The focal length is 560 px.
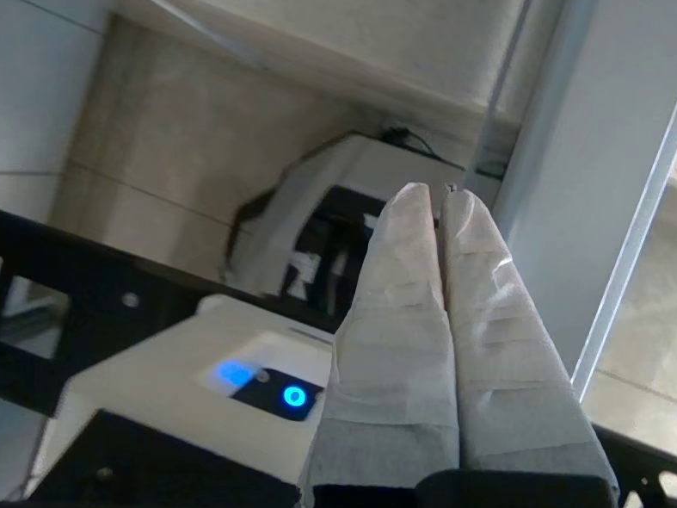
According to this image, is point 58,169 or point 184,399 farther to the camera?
point 58,169

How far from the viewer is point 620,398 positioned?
46.57 inches

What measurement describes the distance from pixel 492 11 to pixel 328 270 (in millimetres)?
717

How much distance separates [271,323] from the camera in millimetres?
432

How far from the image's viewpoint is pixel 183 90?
123.2cm

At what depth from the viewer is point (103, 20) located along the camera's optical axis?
1210mm

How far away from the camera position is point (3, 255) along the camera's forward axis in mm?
469

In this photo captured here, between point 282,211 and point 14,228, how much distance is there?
0.569 meters

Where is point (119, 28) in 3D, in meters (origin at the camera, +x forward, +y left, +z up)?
(1.234, 0.479, 0.495)

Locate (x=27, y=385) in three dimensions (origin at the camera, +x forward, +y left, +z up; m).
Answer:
(0.471, 0.251, -0.106)

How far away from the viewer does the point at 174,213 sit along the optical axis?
1.297 metres

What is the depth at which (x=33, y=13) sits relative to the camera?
3.475ft

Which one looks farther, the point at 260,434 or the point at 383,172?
the point at 383,172

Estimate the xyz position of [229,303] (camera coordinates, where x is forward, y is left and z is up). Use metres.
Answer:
(0.452, 0.086, -0.039)

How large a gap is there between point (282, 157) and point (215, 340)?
90.7cm

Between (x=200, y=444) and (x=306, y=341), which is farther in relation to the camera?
(x=306, y=341)

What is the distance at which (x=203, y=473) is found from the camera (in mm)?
216

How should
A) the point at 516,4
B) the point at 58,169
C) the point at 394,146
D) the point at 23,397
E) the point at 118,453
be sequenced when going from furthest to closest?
the point at 58,169, the point at 394,146, the point at 23,397, the point at 516,4, the point at 118,453

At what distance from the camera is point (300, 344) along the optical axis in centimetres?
41.0

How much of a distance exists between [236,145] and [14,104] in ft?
1.386

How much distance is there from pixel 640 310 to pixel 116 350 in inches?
41.89

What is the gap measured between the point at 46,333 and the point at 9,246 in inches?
3.00

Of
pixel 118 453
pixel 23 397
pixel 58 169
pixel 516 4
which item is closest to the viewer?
pixel 118 453
